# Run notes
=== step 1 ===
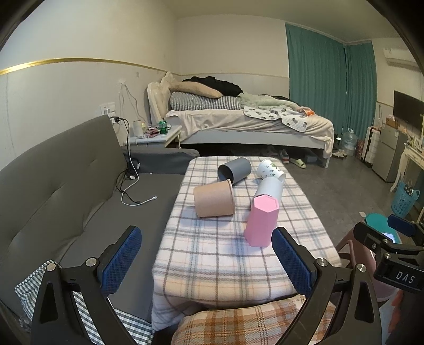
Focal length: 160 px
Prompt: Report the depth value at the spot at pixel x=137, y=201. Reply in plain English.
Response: That's 0.79 metres.

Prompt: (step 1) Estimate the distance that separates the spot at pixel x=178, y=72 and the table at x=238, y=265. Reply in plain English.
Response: Straight line: 3.12 metres.

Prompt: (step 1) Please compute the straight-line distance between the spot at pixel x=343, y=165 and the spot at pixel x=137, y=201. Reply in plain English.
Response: Around 2.56 metres.

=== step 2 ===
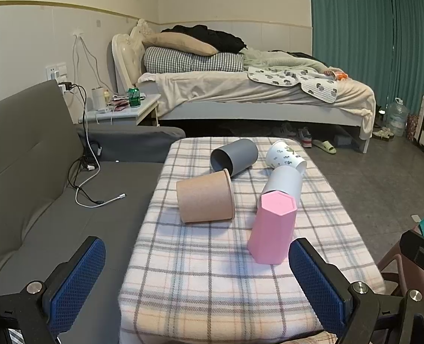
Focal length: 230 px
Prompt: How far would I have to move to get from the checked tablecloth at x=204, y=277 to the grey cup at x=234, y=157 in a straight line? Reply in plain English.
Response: Around 0.27 metres, point to point.

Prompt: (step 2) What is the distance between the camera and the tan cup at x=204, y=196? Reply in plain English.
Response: It's roughly 0.36 metres from the lens.

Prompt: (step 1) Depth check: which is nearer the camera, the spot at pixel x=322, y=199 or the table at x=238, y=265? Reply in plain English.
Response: The table at x=238, y=265 is the nearer one.

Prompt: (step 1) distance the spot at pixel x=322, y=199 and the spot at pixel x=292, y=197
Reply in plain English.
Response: My estimate is 1.07 metres.

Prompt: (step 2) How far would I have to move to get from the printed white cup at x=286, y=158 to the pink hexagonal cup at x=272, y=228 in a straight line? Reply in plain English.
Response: I'd say 0.25 metres.

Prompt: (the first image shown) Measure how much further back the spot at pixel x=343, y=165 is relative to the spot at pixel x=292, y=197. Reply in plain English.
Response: About 1.30 metres further away.

